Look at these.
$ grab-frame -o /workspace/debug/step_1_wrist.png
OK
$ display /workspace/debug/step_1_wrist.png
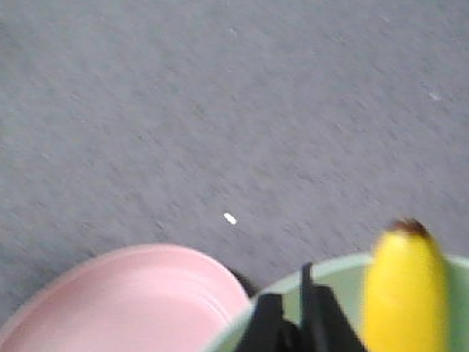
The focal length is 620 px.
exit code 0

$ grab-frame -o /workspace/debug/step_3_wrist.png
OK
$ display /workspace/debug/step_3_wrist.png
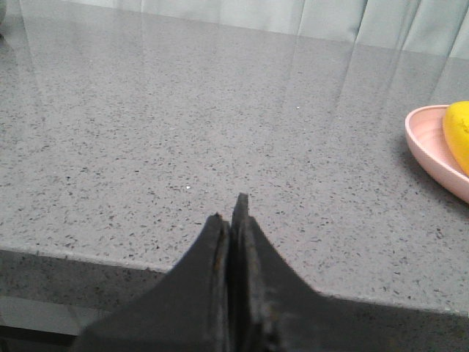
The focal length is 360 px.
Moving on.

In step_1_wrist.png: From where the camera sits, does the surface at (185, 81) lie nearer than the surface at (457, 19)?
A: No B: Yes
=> A
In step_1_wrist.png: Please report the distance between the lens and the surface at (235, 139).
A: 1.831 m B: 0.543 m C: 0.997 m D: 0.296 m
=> B
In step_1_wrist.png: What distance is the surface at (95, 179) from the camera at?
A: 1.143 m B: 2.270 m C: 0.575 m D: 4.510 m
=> C
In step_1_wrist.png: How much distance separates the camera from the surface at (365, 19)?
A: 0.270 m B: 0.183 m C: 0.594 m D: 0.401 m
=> C
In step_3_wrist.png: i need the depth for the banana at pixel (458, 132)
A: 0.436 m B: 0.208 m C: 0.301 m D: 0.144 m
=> C
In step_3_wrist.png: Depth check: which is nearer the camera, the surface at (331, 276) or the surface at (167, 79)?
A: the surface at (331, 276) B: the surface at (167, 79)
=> A
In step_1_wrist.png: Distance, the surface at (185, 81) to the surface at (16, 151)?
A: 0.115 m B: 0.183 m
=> B
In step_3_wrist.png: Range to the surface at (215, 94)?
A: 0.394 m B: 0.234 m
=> A
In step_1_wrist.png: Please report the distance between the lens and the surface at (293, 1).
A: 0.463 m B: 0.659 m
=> B
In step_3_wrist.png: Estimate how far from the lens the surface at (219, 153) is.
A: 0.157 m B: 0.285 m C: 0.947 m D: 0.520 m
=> B
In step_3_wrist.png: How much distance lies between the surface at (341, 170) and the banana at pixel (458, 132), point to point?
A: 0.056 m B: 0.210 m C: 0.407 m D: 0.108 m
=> D
